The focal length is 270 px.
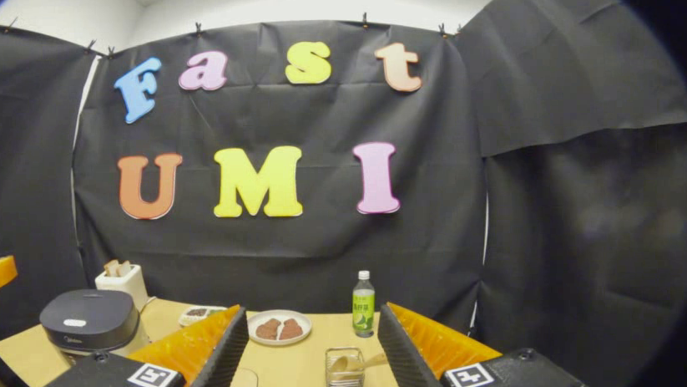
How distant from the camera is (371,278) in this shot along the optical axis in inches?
39.09

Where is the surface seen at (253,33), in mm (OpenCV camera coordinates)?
(-401, -885, 1027)

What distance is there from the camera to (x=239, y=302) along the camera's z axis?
0.924 metres

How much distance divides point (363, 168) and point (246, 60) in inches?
29.82

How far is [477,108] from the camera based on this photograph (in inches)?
41.64

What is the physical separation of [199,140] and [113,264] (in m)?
0.647

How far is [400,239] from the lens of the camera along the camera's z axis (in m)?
1.015

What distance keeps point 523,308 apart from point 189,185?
1385 millimetres

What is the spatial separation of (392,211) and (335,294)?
43.0cm

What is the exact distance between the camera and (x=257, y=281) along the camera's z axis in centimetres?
94.9

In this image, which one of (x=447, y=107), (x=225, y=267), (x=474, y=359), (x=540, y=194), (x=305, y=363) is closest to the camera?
(x=474, y=359)

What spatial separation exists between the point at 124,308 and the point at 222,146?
78.6 cm

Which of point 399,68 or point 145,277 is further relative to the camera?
point 399,68

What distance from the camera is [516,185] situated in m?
0.854

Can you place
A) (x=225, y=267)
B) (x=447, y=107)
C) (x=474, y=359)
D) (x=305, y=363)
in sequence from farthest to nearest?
(x=447, y=107), (x=225, y=267), (x=305, y=363), (x=474, y=359)

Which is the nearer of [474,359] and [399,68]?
[474,359]

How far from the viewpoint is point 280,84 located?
3.419 feet

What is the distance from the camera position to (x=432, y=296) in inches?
39.10

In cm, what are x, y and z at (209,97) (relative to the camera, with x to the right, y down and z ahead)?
(-55.8, -47.7, 97.8)

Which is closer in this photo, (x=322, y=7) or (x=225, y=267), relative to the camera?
(x=225, y=267)

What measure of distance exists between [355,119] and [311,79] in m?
0.280

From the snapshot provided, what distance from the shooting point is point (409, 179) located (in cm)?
104.8

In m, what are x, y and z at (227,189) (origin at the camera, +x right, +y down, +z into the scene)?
(-0.448, -0.022, 0.977)
